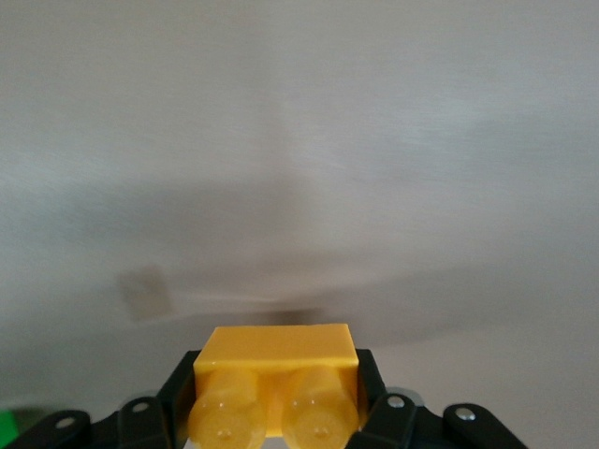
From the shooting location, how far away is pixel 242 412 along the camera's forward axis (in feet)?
0.384

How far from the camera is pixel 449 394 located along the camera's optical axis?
0.215 m

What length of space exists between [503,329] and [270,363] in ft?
0.497

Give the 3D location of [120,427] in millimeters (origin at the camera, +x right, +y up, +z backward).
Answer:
(-52, -56, -102)

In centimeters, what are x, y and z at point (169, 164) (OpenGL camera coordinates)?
(-6.7, 3.3, -18.3)

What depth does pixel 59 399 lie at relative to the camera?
199 millimetres

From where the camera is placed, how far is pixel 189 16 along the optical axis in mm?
173

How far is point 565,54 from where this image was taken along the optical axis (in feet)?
0.620

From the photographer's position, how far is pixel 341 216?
0.637 ft

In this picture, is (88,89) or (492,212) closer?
(88,89)

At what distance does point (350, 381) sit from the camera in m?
0.134

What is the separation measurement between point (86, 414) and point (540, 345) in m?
0.233

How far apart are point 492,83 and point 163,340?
0.223 m

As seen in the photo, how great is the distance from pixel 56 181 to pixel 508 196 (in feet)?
0.783

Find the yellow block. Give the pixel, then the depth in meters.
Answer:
(276,380), 0.133 meters

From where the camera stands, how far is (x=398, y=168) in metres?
0.192

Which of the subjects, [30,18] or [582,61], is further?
[582,61]
